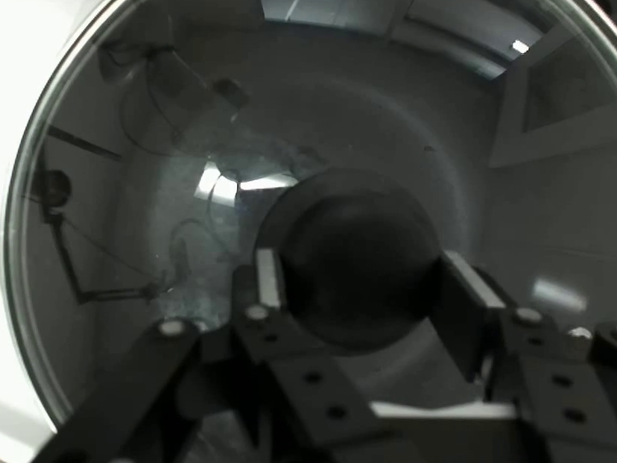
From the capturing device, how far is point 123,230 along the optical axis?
0.208 m

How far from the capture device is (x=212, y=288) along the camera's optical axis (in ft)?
0.671

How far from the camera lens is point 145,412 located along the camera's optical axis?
90 millimetres

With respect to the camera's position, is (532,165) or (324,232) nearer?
(324,232)

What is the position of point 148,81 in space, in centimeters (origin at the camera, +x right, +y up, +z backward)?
(-6.1, 5.7, -20.3)

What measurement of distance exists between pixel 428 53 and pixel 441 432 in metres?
0.153

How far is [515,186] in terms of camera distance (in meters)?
0.216

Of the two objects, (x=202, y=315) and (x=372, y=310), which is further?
(x=202, y=315)

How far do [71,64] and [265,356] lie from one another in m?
0.146

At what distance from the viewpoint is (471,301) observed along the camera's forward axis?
14.4 centimetres

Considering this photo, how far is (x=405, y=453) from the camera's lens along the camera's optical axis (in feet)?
0.258

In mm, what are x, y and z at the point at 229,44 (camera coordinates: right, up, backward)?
(-30, 71, -204)

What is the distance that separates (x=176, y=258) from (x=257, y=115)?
0.207ft

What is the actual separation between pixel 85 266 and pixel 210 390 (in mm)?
114

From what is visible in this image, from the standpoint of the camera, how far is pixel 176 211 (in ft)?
0.680

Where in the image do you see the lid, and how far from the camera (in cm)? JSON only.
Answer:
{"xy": [371, 96], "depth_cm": 21.3}

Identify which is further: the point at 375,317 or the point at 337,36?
the point at 337,36

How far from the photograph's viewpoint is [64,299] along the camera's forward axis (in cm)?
20.3
